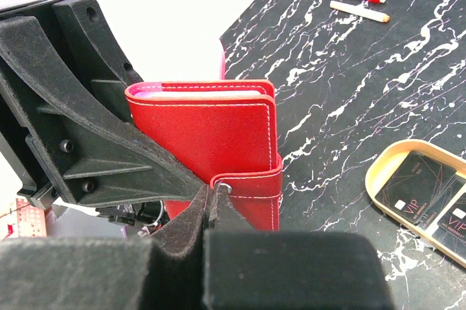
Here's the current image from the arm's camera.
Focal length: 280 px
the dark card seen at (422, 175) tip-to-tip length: 8.5 cm.
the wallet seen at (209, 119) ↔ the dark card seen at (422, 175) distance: 35.8 cm.
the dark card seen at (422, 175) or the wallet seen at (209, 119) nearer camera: The wallet.
